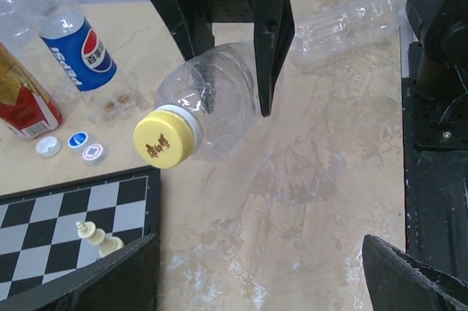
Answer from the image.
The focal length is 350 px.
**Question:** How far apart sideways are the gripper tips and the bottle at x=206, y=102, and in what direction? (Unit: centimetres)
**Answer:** Left by 3.3 cm

